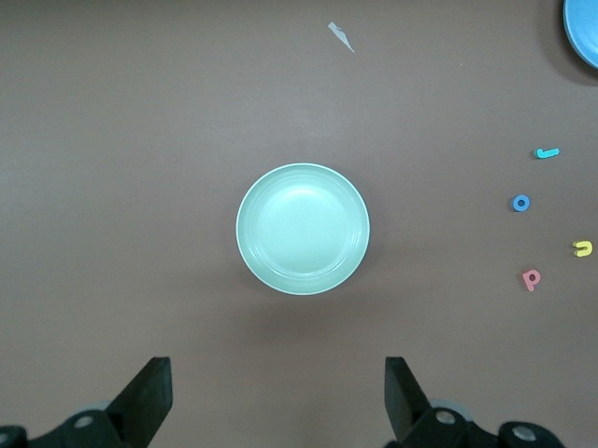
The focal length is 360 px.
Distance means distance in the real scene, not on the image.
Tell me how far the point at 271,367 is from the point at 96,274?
1.033 ft

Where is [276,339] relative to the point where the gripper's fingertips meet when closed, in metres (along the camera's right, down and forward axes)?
(-0.031, 0.116, 0.416)

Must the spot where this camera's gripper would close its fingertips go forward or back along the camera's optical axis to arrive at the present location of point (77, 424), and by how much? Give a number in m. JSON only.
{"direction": "back", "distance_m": 0.063}

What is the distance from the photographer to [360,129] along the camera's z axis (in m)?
0.544

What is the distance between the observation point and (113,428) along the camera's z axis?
102 mm

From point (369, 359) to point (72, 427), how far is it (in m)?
0.537

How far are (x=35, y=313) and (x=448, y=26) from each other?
0.776 meters

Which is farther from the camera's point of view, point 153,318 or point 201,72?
point 153,318

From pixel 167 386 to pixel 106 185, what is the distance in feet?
1.610

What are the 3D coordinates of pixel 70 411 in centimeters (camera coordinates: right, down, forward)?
(-38.4, 30.4, 59.5)

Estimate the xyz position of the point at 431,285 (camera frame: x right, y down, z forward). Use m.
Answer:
(0.204, 0.090, 0.570)

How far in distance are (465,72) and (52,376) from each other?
0.809 meters

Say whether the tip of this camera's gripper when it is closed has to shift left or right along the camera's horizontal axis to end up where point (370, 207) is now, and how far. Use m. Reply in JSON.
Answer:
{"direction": "right", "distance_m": 0.116}

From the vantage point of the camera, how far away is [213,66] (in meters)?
0.533

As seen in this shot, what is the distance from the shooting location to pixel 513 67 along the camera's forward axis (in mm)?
534

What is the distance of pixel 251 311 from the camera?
575 millimetres

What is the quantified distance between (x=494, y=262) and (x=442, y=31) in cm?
36.0

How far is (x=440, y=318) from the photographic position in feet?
1.891

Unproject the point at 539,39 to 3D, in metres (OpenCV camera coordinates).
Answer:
(0.350, -0.278, 0.529)

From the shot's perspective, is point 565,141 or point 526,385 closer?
point 565,141

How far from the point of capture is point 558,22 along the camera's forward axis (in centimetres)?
52.7

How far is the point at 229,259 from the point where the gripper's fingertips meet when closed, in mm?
415

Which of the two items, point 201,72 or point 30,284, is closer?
point 201,72

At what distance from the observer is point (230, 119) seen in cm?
54.2

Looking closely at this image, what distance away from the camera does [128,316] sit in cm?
57.7
